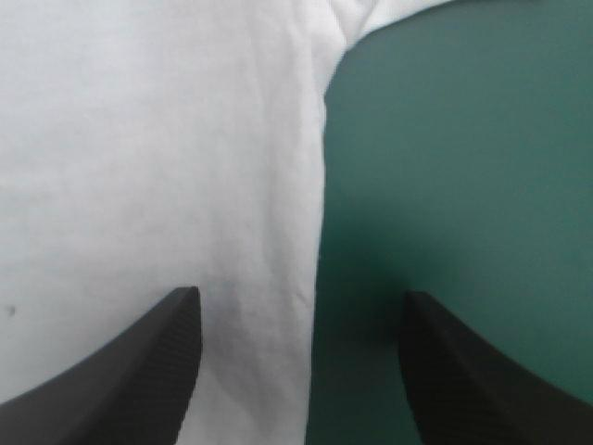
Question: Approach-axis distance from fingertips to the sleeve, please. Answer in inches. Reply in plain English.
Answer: 1.0 inches.

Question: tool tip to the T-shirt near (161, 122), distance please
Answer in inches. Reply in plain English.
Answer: Close to 2.5 inches.

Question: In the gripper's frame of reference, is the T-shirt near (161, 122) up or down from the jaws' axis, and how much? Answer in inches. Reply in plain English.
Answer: The gripper should go 2.0 inches up.

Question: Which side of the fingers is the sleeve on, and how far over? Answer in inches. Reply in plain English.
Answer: Maybe 0.6 inches to the right.

